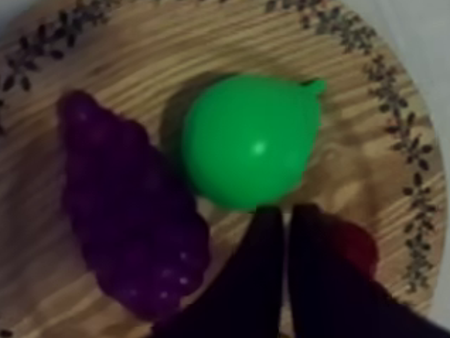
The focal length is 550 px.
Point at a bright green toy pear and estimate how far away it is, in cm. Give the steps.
Position in the image: (249, 139)
Opposite edges: (245, 209), (255, 75)
Span in pixels = √((255 - 245)² + (209 - 75)²) = 134 px
Actual span ≈ 7.0 cm
Depth = focal length · actual span / span in pixels = 550 · 7.0 / 134 = 28.7 cm
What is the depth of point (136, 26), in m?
0.302
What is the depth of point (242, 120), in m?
0.270
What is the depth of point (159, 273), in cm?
26.0
